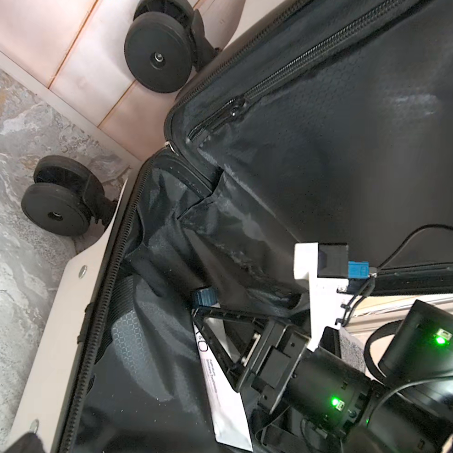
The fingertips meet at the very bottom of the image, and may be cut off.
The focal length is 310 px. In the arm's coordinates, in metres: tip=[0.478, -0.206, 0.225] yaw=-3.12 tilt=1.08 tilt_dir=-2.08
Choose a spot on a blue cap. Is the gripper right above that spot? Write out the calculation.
Blue cap: at (207, 295)
Where the gripper would land: (73, 436)
Gap right in the image ≈ 0.155 m
Gap up in the image ≈ 0.115 m
Image right, in the arm's axes = (cos(yaw), sin(yaw)) = (cos(-3.12), sin(-3.12)) = (-1.000, -0.022)
Image up, in the arm's axes = (-sin(yaw), cos(yaw)) = (0.022, -1.000)
Move = gap right × image right + gap up × image up = 0.155 × (-1.000, -0.022) + 0.115 × (0.022, -1.000) = (-0.152, -0.118) m
Target = tip + move = (0.478, -0.206) + (-0.152, -0.118) = (0.326, -0.324) m
Distance to move = √((-0.152)² + (-0.118)²) = 0.192 m
Lined up (within 0.02 m)? 0.192 ≥ 0.02, so no
